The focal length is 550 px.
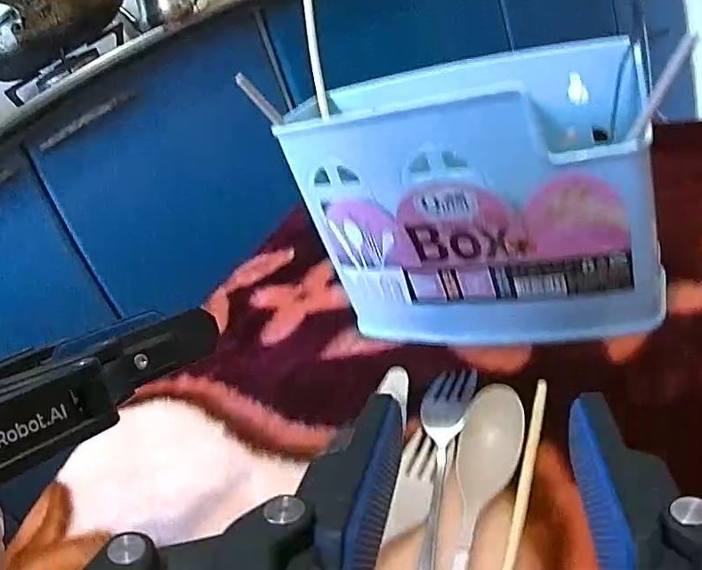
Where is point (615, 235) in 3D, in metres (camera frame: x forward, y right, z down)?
(0.230, 0.121, -0.023)

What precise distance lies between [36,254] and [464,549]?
2.285 feet

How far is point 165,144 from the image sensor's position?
0.722 meters

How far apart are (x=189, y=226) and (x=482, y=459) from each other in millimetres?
652

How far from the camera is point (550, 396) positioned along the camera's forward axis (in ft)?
0.789

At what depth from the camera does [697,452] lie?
17.8 cm

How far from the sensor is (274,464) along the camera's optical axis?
272 mm

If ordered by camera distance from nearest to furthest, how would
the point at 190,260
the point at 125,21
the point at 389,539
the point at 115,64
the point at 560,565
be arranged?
the point at 560,565, the point at 389,539, the point at 115,64, the point at 190,260, the point at 125,21

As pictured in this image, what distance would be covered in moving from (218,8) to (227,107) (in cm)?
14.4

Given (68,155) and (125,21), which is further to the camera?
(125,21)

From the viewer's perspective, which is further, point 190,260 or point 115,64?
point 190,260

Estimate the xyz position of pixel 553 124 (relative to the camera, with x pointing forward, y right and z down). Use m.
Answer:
(0.267, 0.106, -0.087)

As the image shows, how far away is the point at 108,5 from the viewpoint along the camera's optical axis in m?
0.772

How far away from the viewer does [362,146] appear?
259 mm

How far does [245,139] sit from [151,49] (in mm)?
197

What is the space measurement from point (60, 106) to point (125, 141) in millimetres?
110

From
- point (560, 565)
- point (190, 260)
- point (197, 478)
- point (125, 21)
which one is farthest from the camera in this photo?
point (125, 21)

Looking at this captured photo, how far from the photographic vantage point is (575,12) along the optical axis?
101.9cm

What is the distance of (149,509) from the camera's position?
27.6 cm

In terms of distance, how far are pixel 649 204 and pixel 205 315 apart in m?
0.198

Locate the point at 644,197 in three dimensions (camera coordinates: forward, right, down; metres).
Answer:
(0.218, 0.131, -0.040)

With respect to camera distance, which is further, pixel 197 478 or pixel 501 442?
pixel 197 478

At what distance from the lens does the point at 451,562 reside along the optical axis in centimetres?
18.9
